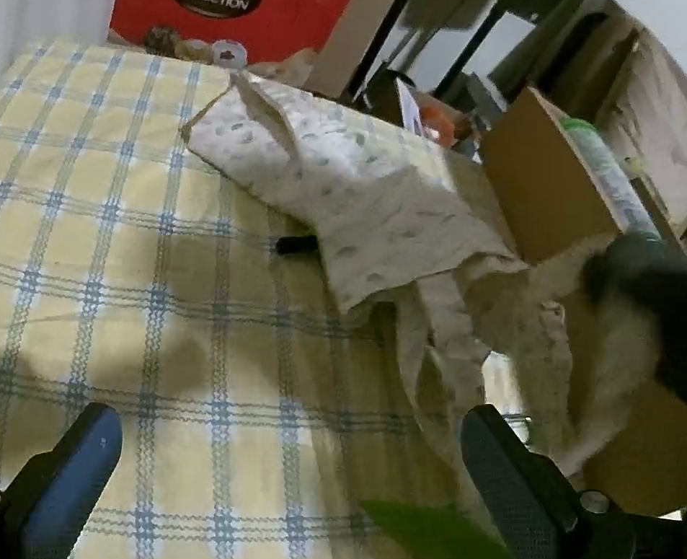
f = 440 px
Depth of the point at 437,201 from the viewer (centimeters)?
about 25.4 cm
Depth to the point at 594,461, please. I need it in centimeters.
about 24.8 cm
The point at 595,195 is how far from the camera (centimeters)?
about 28.6 cm
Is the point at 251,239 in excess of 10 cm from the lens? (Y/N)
Y
